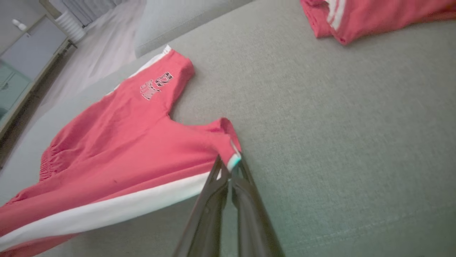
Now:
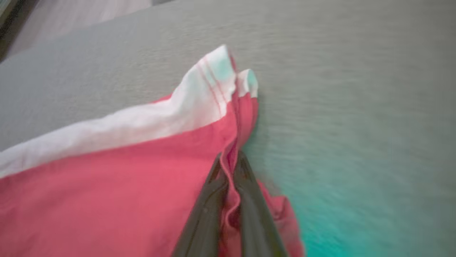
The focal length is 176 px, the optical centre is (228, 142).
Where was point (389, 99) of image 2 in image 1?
[219, 43]
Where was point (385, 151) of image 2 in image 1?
[218, 53]
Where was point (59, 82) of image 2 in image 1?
[99, 92]
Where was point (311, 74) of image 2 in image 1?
[199, 47]
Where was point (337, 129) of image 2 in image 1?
[206, 54]
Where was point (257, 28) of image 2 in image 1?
[183, 44]
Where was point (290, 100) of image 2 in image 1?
[193, 54]
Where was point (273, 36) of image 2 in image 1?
[188, 44]
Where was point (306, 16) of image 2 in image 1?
[198, 36]
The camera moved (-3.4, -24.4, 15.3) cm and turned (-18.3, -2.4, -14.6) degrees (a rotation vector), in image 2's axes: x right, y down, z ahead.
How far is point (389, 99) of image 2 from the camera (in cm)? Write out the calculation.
In image 1: (219, 43)
Lens distortion: too large to triangulate
Estimated depth ≈ 9.3 cm
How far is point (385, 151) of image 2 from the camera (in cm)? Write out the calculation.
In image 1: (218, 53)
Lens distortion: small
Corrected for the turn = (218, 53) rotated by (18.3, 2.4, 14.6) degrees = (261, -33)
Shift in y = -33 - 151 = -184 px
Pixels from centre = -33 - 142 = -175 px
Depth = (focal length · move down - pixels from centre · move ahead) / shift = (176 · (-24.4) - (-175) · 15.3) / (-184) = (-4294.4 - (-2677.5)) / (-184) = -1616.9 / (-184) = 8.8 cm
